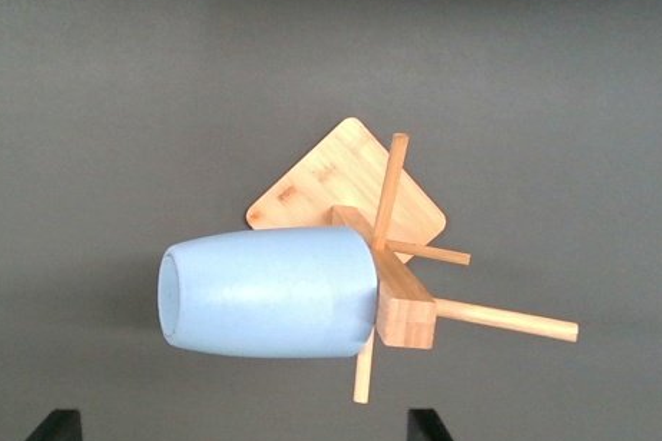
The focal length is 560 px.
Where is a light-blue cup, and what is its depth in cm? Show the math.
Position in the image: (287, 291)
Opposite edges: (158, 292), (376, 292)
Size in the image = 376 - 158 = 218 px
Physical size: about 11.3 cm
Distance = focal length * physical size / size in the image = 560 * 11.3 / 218 = 29.0 cm
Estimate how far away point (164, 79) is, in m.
0.596
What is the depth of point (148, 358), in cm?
65.1
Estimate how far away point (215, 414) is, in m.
0.662
